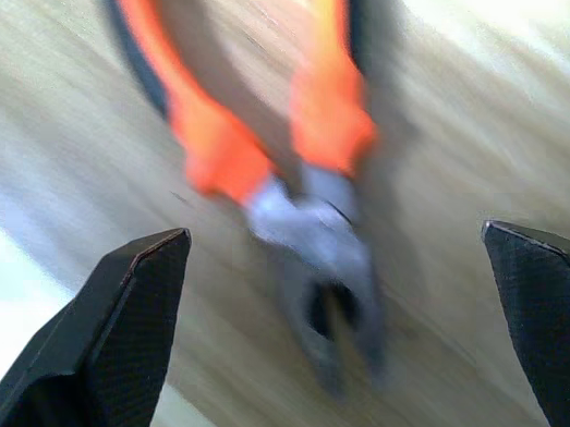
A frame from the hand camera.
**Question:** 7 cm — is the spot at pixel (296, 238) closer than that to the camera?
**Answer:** No.

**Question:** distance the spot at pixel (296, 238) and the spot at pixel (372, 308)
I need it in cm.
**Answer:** They're about 2.4 cm apart.

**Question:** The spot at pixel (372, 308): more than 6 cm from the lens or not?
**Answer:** Yes.

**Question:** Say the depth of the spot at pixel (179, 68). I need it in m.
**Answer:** Approximately 0.107 m.

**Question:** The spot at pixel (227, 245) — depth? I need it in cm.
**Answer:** 11.0 cm from the camera.

